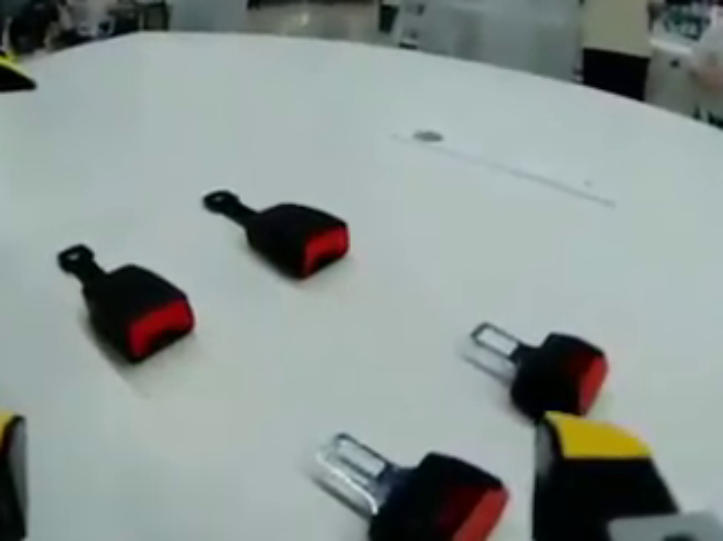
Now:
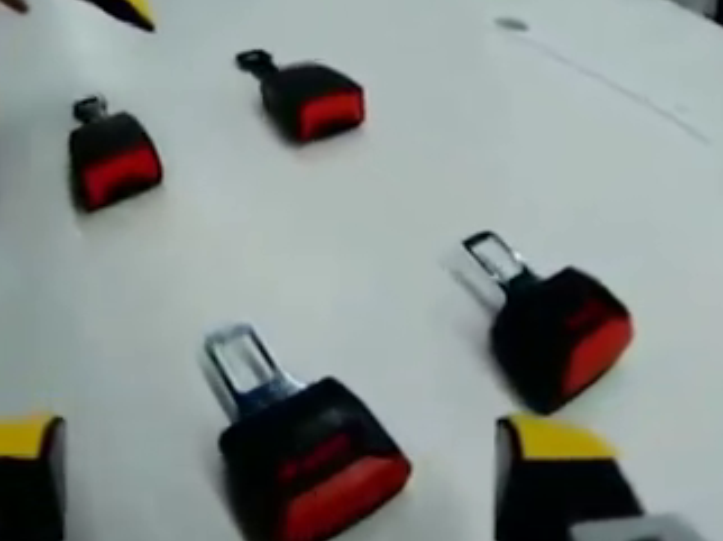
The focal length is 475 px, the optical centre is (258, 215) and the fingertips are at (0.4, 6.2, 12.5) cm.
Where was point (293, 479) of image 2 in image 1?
[445, 525]
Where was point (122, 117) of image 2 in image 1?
[133, 270]
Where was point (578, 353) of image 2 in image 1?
[581, 388]
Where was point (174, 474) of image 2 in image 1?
out of view
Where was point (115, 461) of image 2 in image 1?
out of view
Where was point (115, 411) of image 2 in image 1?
[252, 530]
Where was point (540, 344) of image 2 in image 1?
[554, 390]
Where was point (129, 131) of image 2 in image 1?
[153, 284]
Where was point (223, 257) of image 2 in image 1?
[281, 384]
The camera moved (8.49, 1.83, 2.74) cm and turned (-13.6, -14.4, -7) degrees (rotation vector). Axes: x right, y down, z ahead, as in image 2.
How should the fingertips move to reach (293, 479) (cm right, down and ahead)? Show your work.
Match in image 1: (445, 525)
Lens distortion: too large to triangulate
Depth by eye ≈ 11.7 cm
Right of the camera ≈ 0.9 cm
Down from the camera ≈ 7.3 cm
Offset = (right, down, depth) - fingertips = (0.9, 7.3, 11.7) - (0.4, 6.2, 12.5) = (0.5, 1.1, -0.8) cm
If I closed now, would that point be between the fingertips? maybe
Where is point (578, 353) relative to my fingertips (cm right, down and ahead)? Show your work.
Match in image 1: (581, 388)
Lens distortion: too large to triangulate
Depth by eye ≈ 13.2 cm
Right of the camera ≈ 11.0 cm
Down from the camera ≈ 4.8 cm
Offset = (right, down, depth) - fingertips = (11.0, 4.8, 13.2) - (0.4, 6.2, 12.5) = (10.6, -1.4, 0.7) cm
If I closed now, would that point be between the fingertips? no
